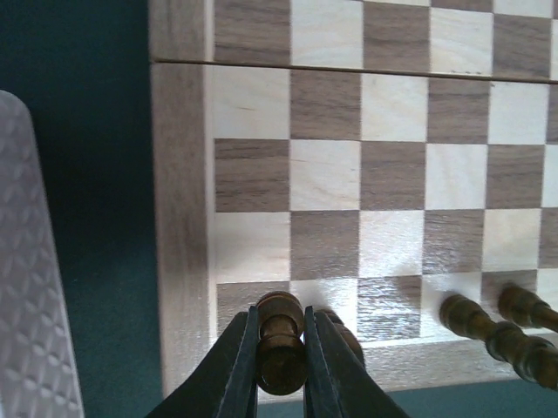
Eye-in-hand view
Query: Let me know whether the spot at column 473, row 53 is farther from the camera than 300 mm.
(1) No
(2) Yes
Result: (1)
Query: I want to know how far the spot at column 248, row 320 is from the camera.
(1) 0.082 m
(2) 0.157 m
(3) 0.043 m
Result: (1)
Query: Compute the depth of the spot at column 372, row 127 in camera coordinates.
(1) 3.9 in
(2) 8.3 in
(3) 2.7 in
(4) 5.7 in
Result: (4)
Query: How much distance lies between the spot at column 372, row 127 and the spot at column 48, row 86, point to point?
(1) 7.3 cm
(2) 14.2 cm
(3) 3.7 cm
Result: (2)
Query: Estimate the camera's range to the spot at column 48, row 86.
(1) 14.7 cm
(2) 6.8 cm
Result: (1)
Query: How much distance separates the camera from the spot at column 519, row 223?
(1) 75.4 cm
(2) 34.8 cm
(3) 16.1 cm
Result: (3)
